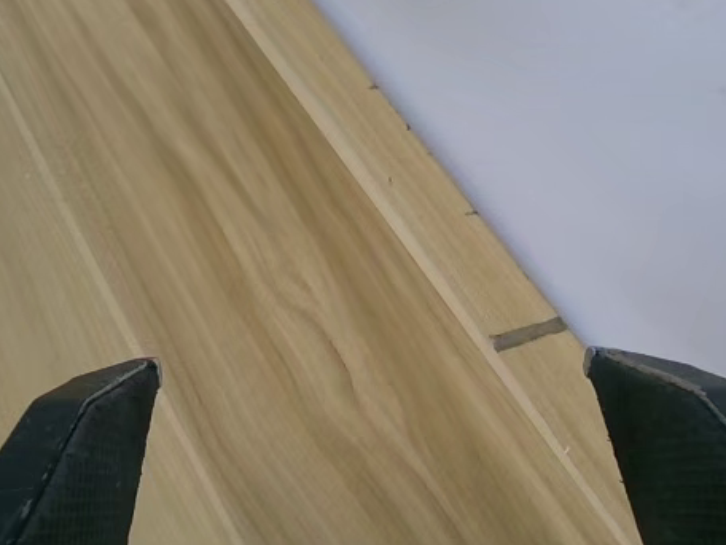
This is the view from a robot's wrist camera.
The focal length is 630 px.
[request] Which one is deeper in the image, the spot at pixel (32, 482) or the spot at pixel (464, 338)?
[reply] spot at pixel (464, 338)
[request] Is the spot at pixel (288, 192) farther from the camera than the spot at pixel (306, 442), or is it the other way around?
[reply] spot at pixel (288, 192)
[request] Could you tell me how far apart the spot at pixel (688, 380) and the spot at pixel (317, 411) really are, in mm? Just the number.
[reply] 168
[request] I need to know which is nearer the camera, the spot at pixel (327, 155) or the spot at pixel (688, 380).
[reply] spot at pixel (688, 380)
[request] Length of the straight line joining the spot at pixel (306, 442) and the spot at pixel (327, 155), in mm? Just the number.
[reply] 149
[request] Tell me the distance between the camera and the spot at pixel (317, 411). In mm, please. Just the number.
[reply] 234
